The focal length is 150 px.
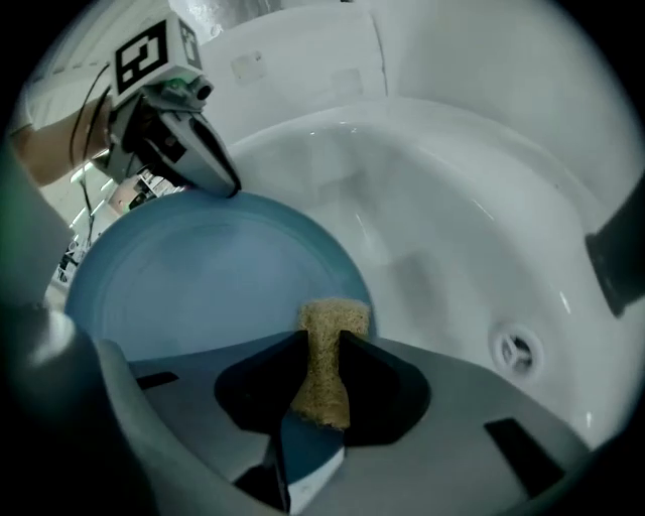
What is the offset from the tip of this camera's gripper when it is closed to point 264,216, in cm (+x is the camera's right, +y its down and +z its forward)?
(-5.6, -9.7, 4.8)

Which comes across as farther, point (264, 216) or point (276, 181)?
point (276, 181)

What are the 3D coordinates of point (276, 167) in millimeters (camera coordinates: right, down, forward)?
(-63, -121, 184)

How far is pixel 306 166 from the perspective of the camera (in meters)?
0.185

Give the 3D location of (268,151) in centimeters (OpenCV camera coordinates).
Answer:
(-7.2, -13.9, 17.1)

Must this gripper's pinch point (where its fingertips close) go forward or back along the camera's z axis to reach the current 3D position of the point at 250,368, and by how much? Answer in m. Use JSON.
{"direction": "back", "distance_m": 0.055}

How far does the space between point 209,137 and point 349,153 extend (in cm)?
16.6

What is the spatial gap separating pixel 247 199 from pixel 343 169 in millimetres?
123

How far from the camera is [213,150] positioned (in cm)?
13.2

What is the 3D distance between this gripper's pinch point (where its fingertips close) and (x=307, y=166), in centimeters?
19.1

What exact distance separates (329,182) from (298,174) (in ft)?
0.140

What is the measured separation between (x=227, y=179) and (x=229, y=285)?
104 mm

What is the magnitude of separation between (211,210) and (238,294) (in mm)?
95

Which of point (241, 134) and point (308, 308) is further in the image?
point (241, 134)

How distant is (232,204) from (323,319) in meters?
0.148

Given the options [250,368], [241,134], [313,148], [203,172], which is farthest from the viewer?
[241,134]

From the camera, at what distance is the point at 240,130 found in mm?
233

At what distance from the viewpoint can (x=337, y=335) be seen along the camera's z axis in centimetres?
10.7

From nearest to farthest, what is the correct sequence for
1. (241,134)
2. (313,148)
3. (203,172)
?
(203,172)
(313,148)
(241,134)

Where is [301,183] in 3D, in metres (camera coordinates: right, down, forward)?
(-0.030, -0.102, 0.197)

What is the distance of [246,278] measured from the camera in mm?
138

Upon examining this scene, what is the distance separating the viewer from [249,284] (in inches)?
5.39

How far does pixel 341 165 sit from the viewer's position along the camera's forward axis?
7.03 inches

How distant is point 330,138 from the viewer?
160 millimetres

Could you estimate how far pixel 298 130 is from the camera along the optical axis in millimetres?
167
